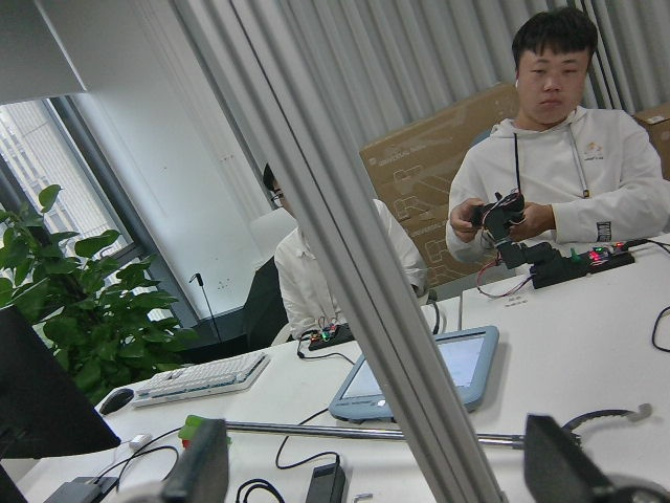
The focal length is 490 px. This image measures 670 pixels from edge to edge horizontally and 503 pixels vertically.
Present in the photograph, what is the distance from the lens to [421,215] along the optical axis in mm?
2943

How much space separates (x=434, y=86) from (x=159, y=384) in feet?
8.273

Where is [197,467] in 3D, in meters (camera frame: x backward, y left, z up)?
(-0.117, 0.034, -0.052)

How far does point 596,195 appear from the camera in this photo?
1.278m

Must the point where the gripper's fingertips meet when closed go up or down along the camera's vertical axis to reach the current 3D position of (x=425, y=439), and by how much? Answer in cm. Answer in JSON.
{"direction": "down", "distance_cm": 12.1}

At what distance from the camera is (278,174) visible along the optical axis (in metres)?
0.395

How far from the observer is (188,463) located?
0.119 meters

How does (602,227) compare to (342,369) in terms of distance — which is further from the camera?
(602,227)

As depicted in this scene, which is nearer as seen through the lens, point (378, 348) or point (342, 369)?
point (378, 348)

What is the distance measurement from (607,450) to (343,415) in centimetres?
41.9

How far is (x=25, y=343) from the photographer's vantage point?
82.7 centimetres

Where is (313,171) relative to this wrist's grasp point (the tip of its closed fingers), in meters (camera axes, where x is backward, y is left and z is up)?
(-0.226, 0.030, 0.121)

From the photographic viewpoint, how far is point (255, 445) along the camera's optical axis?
3.138 feet

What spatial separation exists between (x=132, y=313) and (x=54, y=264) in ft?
1.633

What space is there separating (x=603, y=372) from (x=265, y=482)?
0.533 meters

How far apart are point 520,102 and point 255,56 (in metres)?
1.153

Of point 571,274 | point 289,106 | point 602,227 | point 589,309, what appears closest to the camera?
point 289,106

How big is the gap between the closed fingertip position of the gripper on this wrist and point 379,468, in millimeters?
655

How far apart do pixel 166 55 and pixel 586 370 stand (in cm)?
342.4

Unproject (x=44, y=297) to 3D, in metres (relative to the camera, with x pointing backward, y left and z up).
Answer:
(-2.597, 1.565, -0.243)

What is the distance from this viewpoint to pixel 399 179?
2.895 m

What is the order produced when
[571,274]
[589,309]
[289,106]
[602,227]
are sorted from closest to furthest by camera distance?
1. [289,106]
2. [589,309]
3. [571,274]
4. [602,227]

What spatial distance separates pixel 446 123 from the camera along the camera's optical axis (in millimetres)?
2771

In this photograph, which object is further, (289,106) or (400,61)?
(400,61)

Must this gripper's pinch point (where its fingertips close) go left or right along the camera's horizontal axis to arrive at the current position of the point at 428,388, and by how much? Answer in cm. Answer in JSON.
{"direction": "right", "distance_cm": 7.1}

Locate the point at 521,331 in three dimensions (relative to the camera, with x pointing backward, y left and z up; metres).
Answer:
(-0.920, -0.349, -0.151)

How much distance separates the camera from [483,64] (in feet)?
9.972
